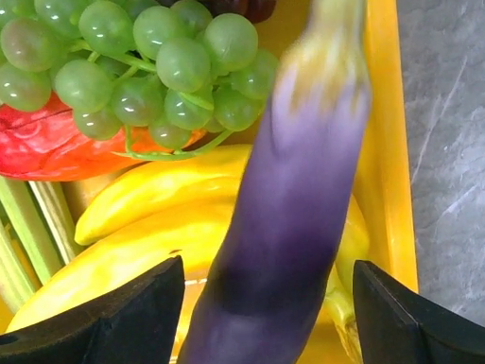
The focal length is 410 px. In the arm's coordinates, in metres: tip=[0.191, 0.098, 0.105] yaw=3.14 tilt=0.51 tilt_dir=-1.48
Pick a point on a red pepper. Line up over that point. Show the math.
Red pepper: at (36, 144)
Where the gripper would land: (269, 268)
Gap right in the image ≈ -0.105 m
Gap up in the image ≈ 0.039 m
Image right, in the arm's axes = (cos(yaw), sin(yaw)) = (cos(3.14), sin(3.14)) = (-1.000, 0.002)
Image up, in the arm's axes = (-sin(yaw), cos(yaw)) = (-0.002, -1.000)
Move = gap right × image right + gap up × image up = -0.105 × (-1.000, 0.002) + 0.039 × (-0.002, -1.000) = (0.105, -0.039) m
Goal = tip + move = (0.191, 0.098) + (0.105, -0.039) = (0.296, 0.059) m
Distance to move = √(0.105² + (-0.039)²) = 0.112 m
Lined up before moving (within 0.02 m)? 0.112 ≥ 0.02, so no
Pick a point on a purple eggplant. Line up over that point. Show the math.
Purple eggplant: at (283, 229)
Where the gripper would land: (269, 268)
Gap right in the image ≈ 0.006 m
Gap up in the image ≈ 0.023 m
Image right, in the arm's axes = (cos(yaw), sin(yaw)) = (cos(3.14), sin(3.14)) = (-1.000, 0.002)
Image up, in the arm's axes = (-sin(yaw), cos(yaw)) = (-0.002, -1.000)
Move = gap right × image right + gap up × image up = 0.006 × (-1.000, 0.002) + 0.023 × (-0.002, -1.000) = (-0.006, -0.023) m
Goal = tip + move = (0.191, 0.098) + (-0.006, -0.023) = (0.185, 0.075) m
Distance to move = √((-0.006)² + (-0.023)²) = 0.024 m
Lined up before moving (within 0.02 m)? 0.024 ≥ 0.02, so no
